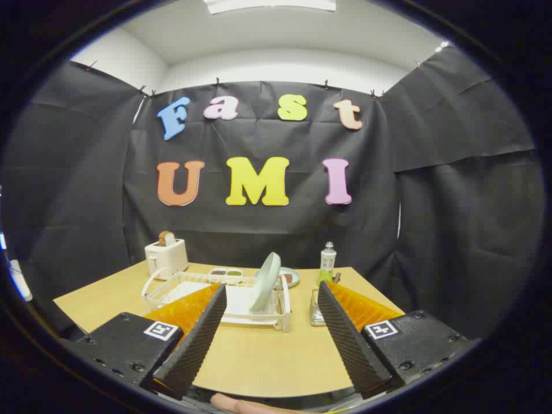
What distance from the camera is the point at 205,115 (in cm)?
97.8

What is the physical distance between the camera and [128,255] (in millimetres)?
870

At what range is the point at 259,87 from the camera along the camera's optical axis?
1016 millimetres

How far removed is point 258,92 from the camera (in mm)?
1014

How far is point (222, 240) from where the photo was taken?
3.188 ft

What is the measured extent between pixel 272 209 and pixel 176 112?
0.99 meters

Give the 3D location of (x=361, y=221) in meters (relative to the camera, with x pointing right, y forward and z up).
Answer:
(0.501, 0.996, -0.095)

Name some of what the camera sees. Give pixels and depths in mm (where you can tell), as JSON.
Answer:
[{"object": "shallow plate", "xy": [291, 277], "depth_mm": 719}, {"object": "small clear basket", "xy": [315, 309]}, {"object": "white toaster", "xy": [165, 257], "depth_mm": 597}, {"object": "white wire dish rack", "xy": [237, 300]}, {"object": "bottle", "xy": [327, 257], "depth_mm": 645}, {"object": "pale green plate", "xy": [265, 282]}]

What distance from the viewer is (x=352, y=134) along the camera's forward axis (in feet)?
3.38

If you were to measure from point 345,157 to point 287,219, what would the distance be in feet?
1.79

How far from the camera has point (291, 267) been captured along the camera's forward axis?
981 millimetres

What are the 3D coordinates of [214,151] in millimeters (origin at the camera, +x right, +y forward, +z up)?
(-353, 981, 368)

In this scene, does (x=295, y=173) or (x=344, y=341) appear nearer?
(x=344, y=341)

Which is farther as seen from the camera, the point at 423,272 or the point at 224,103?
the point at 224,103

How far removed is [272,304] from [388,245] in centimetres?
85.6

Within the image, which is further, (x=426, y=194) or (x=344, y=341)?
(x=426, y=194)

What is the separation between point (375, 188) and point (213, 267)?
104.2cm

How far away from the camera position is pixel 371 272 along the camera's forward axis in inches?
38.20
